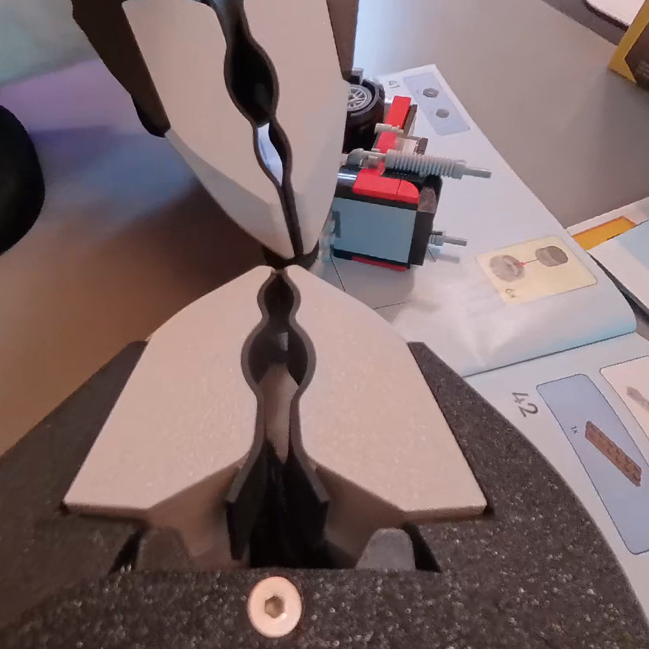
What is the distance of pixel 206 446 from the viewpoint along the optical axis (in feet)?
0.24

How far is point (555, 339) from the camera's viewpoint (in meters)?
0.19

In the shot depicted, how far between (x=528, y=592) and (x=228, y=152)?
12.7cm

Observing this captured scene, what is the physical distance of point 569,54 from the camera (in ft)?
0.96

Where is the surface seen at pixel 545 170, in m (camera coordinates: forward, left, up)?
(0.237, -0.112, 0.080)

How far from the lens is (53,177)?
0.22 metres

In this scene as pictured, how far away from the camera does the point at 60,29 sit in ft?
0.59

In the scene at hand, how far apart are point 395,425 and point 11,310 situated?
0.590 feet

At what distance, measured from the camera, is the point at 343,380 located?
0.09 meters

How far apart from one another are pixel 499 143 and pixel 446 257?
0.09 metres

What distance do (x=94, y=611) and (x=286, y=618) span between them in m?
0.02

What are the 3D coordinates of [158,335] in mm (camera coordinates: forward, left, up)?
(95, 37, -2)

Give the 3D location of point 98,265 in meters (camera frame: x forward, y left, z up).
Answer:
(0.193, 0.105, 0.027)

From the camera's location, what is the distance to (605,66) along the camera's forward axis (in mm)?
287

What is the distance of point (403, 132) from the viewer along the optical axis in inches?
7.36

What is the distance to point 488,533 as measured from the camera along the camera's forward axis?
0.217 feet
